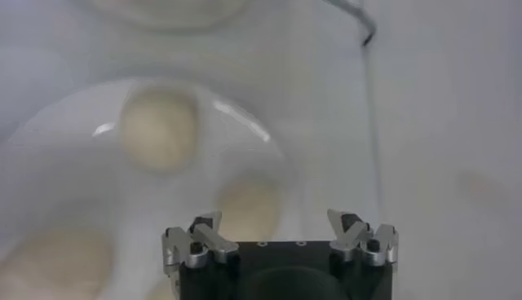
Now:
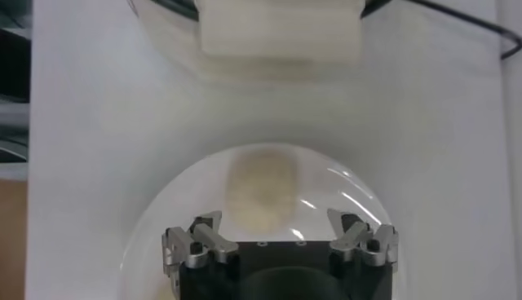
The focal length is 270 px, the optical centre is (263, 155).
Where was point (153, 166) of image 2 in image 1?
[20, 111]
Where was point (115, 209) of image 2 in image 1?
out of view
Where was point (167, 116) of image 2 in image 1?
[42, 58]
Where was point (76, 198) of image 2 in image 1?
out of view
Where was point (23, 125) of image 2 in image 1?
out of view
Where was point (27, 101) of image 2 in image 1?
out of view
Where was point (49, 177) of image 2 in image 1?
out of view
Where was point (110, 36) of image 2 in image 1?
out of view
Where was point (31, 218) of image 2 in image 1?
out of view
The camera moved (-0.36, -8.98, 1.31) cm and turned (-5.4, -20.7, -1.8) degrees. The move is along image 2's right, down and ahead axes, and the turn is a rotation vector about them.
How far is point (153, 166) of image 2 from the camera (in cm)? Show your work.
Match in image 1: (20, 111)
Lens distortion: small
With the camera's turn undone = (20, 111) rotated by (5.4, 20.7, 1.8) degrees = (157, 91)
Disparity in y = 91 - 166 = -75 px
Pixels from centre = 91 - 155 = -64 px
Depth = (focal length * move down - pixels from centre * move ahead) / disparity = (270 * (-8.98) - (-64) * 1.31) / (-75) = (-2424.6 - (-83.84)) / (-75) = -2340.76 / (-75) = 31.2 cm
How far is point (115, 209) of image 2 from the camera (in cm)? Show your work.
Match in image 1: out of view, so can't triangulate
Depth: about 30.1 cm
